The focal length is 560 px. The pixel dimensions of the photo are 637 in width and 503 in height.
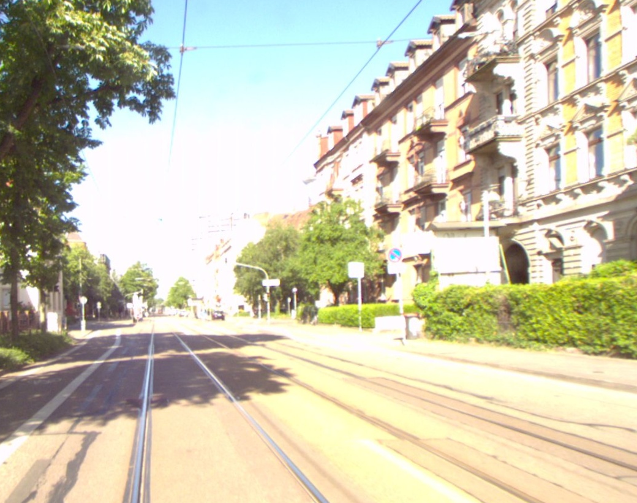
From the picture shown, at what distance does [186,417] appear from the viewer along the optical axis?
8041mm

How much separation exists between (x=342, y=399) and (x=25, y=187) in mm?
12509

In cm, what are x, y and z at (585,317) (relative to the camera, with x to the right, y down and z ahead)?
(631, 182, 1676)

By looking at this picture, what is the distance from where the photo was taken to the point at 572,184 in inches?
1068

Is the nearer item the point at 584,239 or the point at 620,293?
the point at 620,293

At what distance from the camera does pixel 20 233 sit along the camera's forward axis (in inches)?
690

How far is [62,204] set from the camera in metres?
19.8

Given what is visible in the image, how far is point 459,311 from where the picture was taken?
874 inches

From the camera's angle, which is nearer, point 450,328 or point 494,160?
point 450,328

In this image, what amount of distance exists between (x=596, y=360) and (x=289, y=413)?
33.8 feet

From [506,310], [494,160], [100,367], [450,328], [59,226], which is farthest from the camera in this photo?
[494,160]

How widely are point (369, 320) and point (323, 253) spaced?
11.0 meters

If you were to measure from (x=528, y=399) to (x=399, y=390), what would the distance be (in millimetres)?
2073

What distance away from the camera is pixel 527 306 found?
733 inches

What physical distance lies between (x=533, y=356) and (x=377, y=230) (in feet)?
80.1

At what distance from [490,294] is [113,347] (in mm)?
14387

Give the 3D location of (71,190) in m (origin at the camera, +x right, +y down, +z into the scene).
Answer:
(-11.41, -2.94, 24.25)

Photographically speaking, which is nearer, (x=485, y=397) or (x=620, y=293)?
(x=485, y=397)

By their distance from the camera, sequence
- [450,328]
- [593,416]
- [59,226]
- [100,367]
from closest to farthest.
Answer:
[593,416] → [100,367] → [450,328] → [59,226]

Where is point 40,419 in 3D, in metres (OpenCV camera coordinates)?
(-4.25, 2.57, 7.61)

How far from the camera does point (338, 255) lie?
39.7 metres

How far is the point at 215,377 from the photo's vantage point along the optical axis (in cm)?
1313

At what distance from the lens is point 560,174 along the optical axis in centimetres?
2863
